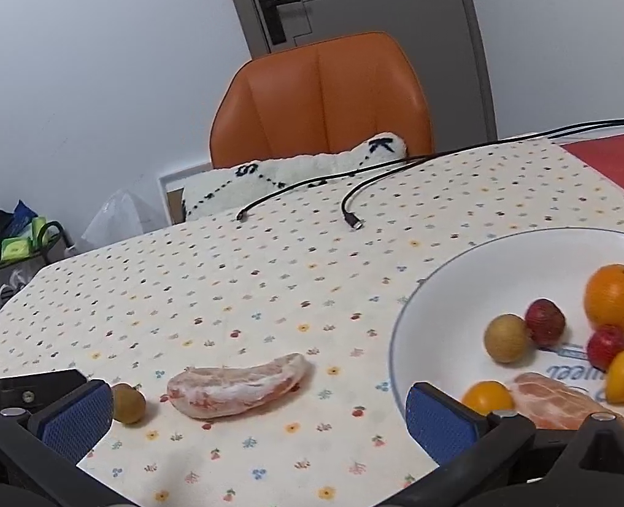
Query: What's the z-distance of the spot at pixel [228, 320] from the camera (m)? Return JSON.
Result: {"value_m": 0.345}
Query: What's the z-distance of the spot at pixel [491, 470] from the camera (m)? Return JSON.
Result: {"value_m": 0.070}
Query: What's the z-distance of the spot at pixel [191, 274] from the camera (m)? Return JSON.
Result: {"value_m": 0.433}
Query: What's the z-distance of the spot at pixel [36, 46] from the camera (m)? Return JSON.
Result: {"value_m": 1.448}
